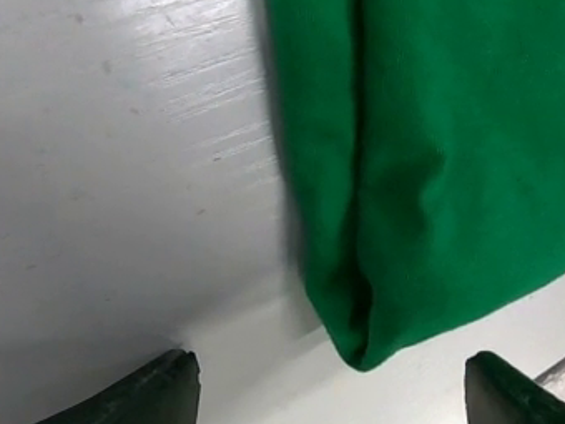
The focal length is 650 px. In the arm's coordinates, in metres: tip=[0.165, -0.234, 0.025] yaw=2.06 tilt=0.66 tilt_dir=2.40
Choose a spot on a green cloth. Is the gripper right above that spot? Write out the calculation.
Green cloth: pixel (514, 57)
Going straight down, the gripper lands at: (284, 308)
Error right in the picture ≈ 0.046 m
Error up in the picture ≈ 0.059 m
Picture right, in the arm's axes = (cos(yaw), sin(yaw)) = (cos(2.06), sin(2.06)) = (-0.470, 0.883)
Picture up, in the arm's axes = (-sin(yaw), cos(yaw)) = (-0.883, -0.470)
Move = error right * picture right + error up * picture up = 0.046 * (-0.470, 0.883) + 0.059 * (-0.883, -0.470) = (-0.074, 0.013) m
New position = tip + move = (0.165, -0.234) + (-0.074, 0.013) = (0.091, -0.221) m
Distance to move = sqrt((-0.074)^2 + 0.013^2) = 0.075 m
Lined up (within 0.02 m)? 0.075 >= 0.02, so no
